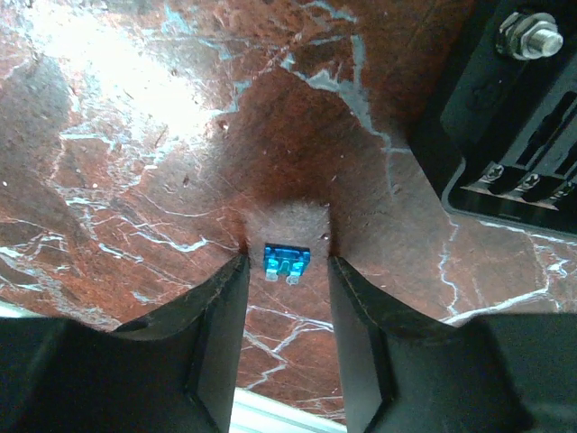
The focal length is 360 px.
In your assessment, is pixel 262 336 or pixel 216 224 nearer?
pixel 216 224

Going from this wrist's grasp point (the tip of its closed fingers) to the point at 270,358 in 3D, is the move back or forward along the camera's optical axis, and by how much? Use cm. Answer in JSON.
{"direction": "forward", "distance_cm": 4.8}

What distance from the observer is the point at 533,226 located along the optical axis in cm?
9.9

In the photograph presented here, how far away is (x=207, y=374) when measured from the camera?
0.235 feet

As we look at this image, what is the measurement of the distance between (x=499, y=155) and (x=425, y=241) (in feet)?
0.185

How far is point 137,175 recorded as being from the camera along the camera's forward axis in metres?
0.125

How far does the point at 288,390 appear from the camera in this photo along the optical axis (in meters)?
0.219

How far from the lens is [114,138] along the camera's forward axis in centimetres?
11.6

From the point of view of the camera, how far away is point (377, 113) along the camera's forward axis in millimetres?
111

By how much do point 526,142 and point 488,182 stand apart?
0.019 meters

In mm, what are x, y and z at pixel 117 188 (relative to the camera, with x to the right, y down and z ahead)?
(-63, -11, 128)

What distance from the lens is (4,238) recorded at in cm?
14.3

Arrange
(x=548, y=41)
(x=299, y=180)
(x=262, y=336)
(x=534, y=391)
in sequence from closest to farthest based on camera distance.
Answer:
1. (x=534, y=391)
2. (x=548, y=41)
3. (x=299, y=180)
4. (x=262, y=336)

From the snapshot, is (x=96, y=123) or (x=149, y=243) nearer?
(x=96, y=123)

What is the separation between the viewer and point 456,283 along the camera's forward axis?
0.160m

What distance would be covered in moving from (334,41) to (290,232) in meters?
0.070

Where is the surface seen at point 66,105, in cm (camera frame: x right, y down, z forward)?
(-7.0, -3.5, 10.9)

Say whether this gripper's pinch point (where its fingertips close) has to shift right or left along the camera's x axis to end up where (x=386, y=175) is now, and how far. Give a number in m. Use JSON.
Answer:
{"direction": "right", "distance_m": 0.039}

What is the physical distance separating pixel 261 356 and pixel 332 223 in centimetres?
10.0

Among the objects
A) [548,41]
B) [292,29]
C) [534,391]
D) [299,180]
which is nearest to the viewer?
[534,391]

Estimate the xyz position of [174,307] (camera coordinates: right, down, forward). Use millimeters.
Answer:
(-29, 22, 89)

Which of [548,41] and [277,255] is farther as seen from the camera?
[277,255]

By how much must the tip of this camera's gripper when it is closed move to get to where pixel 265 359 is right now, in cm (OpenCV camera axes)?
(-0.9, 6.0, 4.9)

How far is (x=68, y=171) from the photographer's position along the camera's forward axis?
124 millimetres

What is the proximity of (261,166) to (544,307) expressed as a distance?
155 mm

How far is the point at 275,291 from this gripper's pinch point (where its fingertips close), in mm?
21

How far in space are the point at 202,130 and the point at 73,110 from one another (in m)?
0.040
